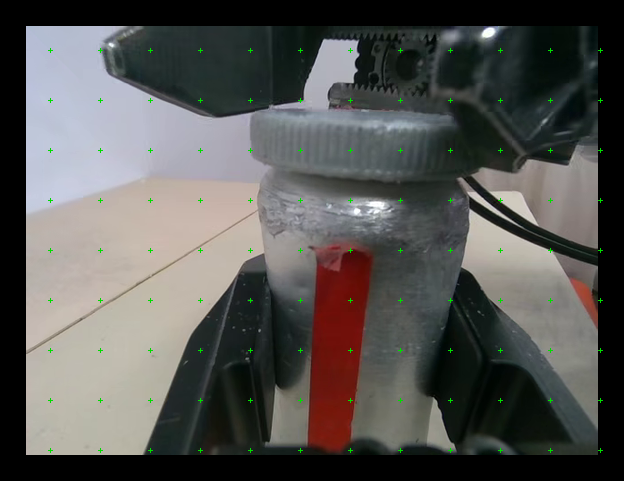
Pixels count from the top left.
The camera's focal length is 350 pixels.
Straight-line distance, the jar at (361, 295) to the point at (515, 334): 2.9 centimetres.
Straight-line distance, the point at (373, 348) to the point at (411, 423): 2.5 centimetres.
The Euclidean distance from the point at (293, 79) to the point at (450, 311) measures 6.9 centimetres.
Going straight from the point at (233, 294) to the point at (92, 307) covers 26.5 centimetres.
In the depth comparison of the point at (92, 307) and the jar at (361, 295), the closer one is the jar at (361, 295).
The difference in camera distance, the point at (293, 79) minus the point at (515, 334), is 3.0 centimetres.
